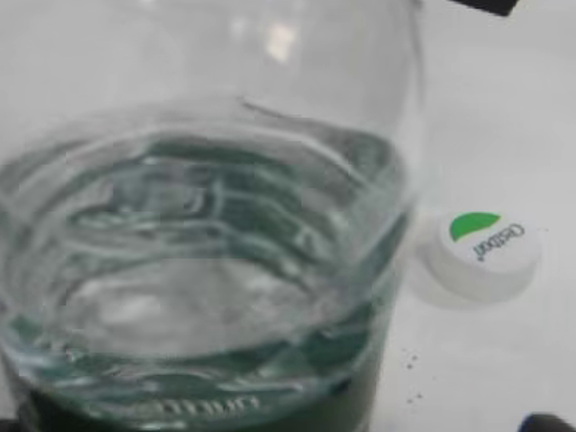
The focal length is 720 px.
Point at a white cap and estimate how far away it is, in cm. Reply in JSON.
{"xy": [484, 256], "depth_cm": 21.5}
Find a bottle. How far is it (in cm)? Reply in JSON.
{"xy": [181, 109], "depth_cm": 30.1}
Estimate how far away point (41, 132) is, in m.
0.290
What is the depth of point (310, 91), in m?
0.316
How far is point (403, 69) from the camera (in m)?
0.336
